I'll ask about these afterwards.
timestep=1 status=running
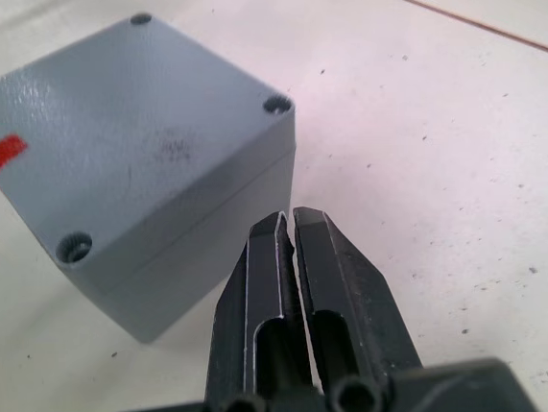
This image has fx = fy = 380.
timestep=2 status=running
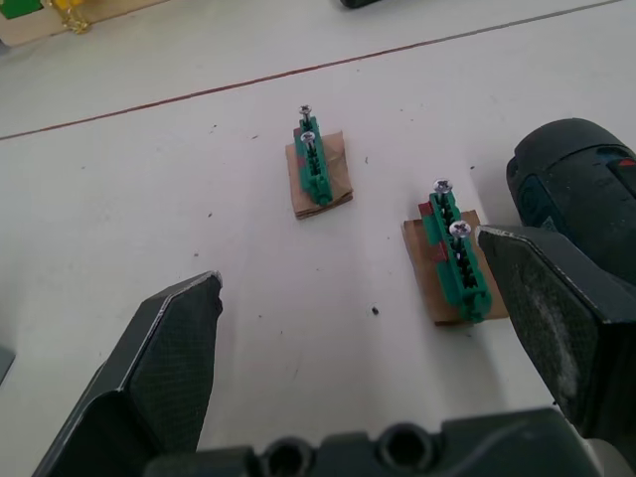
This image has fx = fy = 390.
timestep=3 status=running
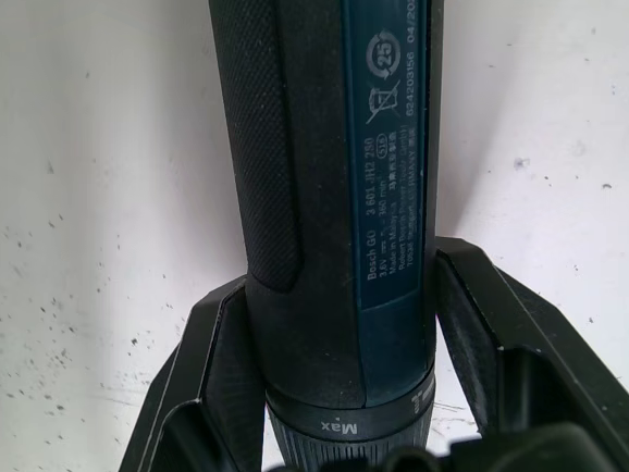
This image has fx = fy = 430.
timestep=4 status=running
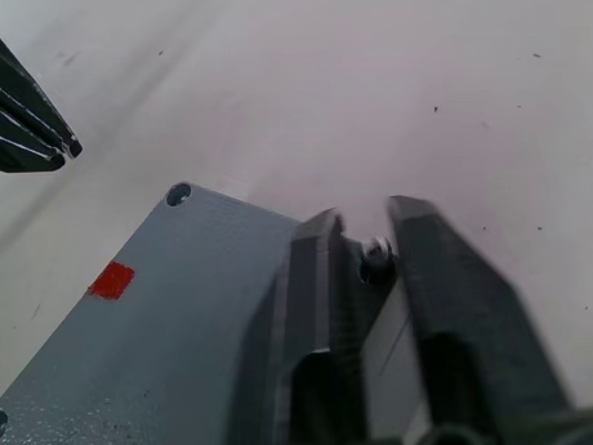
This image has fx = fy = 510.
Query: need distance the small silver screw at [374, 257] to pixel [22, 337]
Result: The real-world distance between the small silver screw at [374, 257] and pixel [22, 337] is approximately 0.142 m.
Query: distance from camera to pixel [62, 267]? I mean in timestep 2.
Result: Pixel [62, 267] has a depth from the camera of 0.180 m.
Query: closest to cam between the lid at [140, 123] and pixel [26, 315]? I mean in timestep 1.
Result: Of the lid at [140, 123] and pixel [26, 315], the one in front from the camera's view is the lid at [140, 123].
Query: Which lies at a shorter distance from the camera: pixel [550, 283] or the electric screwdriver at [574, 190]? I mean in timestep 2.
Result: Depth-wise, of pixel [550, 283] and the electric screwdriver at [574, 190], the nearer is pixel [550, 283].
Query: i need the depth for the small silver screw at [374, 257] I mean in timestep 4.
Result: In camera coordinates, the small silver screw at [374, 257] has a depth of 0.095 m.
